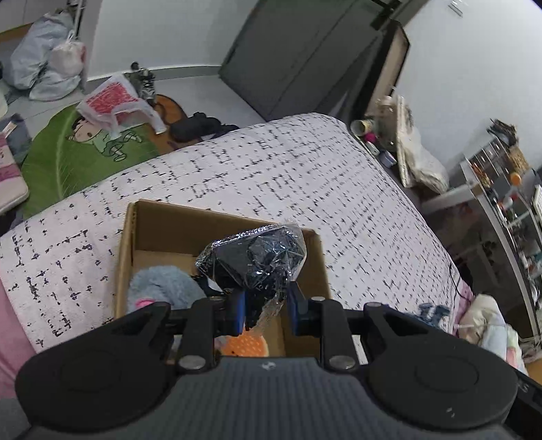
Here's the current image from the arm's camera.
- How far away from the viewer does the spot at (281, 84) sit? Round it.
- Approximately 1.27 metres.
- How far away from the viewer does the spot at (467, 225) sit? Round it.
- Approximately 0.86 metres.
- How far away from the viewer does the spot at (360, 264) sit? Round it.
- Approximately 0.42 metres.
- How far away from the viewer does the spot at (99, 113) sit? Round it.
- Approximately 0.74 metres.
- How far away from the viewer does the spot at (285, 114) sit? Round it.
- Approximately 1.34 metres.
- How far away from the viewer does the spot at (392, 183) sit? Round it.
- Approximately 0.68 metres.
